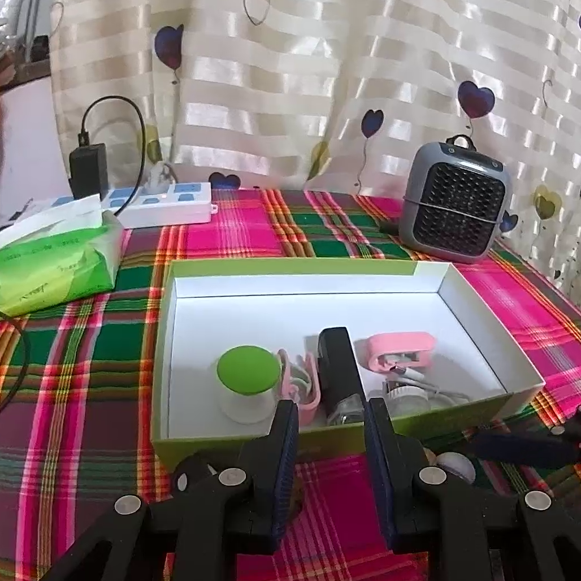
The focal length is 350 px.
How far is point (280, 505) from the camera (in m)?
0.074
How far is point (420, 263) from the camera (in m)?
0.297
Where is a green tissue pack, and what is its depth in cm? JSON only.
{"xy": [61, 254], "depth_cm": 22.0}
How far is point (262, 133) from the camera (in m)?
0.414
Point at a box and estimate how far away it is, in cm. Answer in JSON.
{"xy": [218, 305], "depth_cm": 25.7}
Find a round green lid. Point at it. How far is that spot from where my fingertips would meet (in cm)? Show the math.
Where the fingertips would meet: at (329, 410), depth ~ 13.1 cm
Round green lid: at (246, 369), depth ~ 17.9 cm
Forward = object depth - fingertip depth = 17.9 - 13.1 = 4.8 cm
Right of the fingertips ~ -4.4 cm
Down from the fingertips ~ -0.9 cm
Straight-line distance = sqrt(forward**2 + right**2 + down**2) = sqrt(4.8**2 + (-4.4)**2 + (-0.9)**2) = 6.6 cm
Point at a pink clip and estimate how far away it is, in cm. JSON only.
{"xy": [391, 348], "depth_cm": 22.6}
